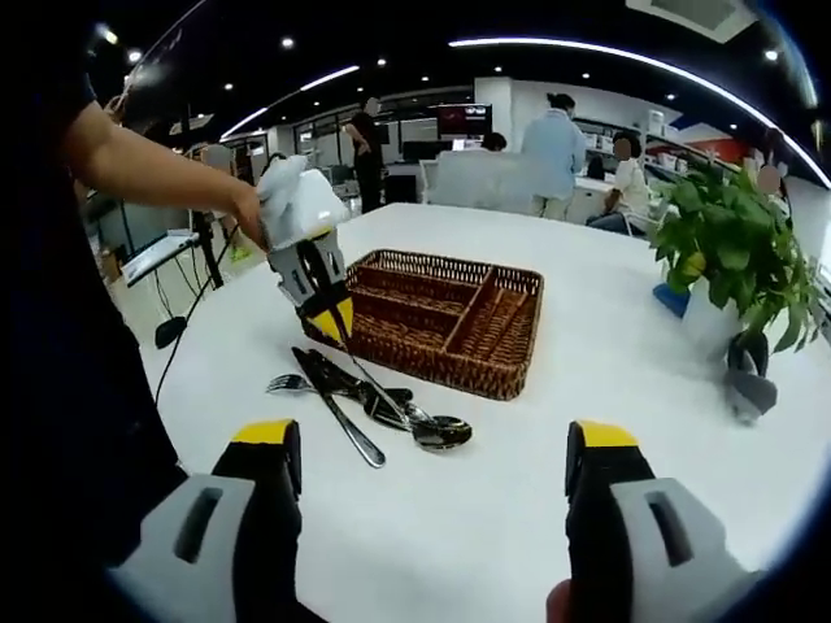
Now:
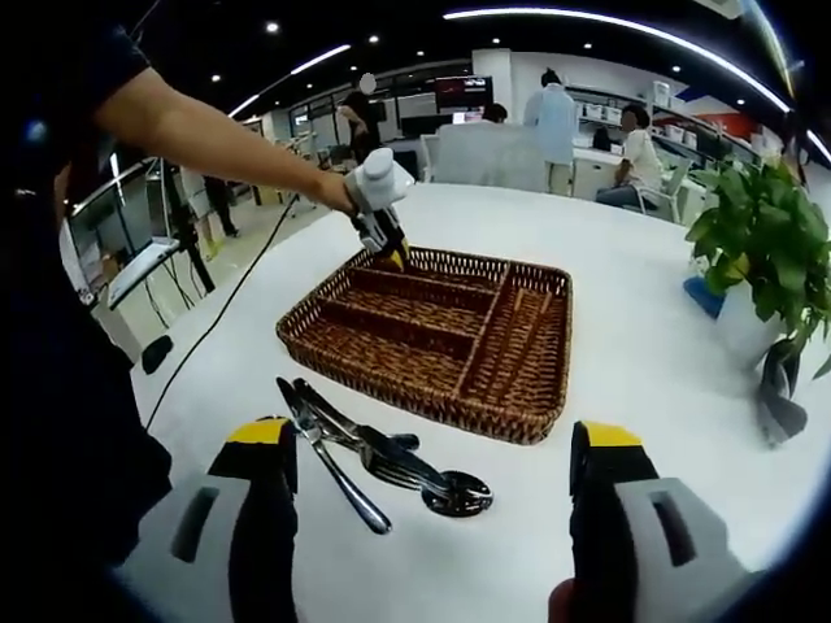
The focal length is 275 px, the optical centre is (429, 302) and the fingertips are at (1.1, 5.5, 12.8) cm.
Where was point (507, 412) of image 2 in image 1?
[483, 363]
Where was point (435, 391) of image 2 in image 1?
[427, 347]
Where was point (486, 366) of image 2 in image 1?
[469, 342]
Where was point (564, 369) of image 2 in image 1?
[532, 336]
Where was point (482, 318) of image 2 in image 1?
[467, 303]
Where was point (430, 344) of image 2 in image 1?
[424, 324]
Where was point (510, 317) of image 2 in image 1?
[491, 308]
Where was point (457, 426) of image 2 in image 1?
[444, 383]
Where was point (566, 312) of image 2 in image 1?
[538, 300]
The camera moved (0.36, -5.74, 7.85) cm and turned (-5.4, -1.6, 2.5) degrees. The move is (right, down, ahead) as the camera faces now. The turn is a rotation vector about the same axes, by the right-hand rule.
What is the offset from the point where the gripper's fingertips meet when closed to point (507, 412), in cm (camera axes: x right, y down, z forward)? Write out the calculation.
Match in image 1: (483, 363)
Lens distortion: too large to triangulate
Estimated depth ≈ 21.2 cm
Right of the camera ≈ 6.5 cm
Down from the camera ≈ 9.3 cm
From the fingertips = (right, down, depth) − fingertips = (6.5, 9.3, 21.2) − (1.1, 5.5, 12.8) = (5.4, 3.8, 8.4) cm
Between the fingers? no
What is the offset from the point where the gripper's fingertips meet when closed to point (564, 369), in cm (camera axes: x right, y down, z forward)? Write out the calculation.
Match in image 1: (532, 336)
Lens distortion: large, but it has little effect on this depth
With the camera's turn undone = (532, 336) rotated by (5.4, 1.6, -2.5) degrees = (541, 305)
Parallax in y = 305 − 369 = -64 px
Pixels from centre = 305 − 302 = 3 px
Depth = (focal length × move down − pixels from centre × move ahead) / parallax = (275 × (-5.74) − 3 × 7.85) / (-64) = (-1578.5 − 23.55) / (-64) = -1602.05 / (-64) = 25.0 cm
Right of the camera ≈ 13.6 cm
Down from the camera ≈ 6.8 cm
From the fingertips = (right, down, depth) − fingertips = (13.6, 6.8, 25.0) − (1.1, 5.5, 12.8) = (12.5, 1.3, 12.2) cm
Between the fingers? no
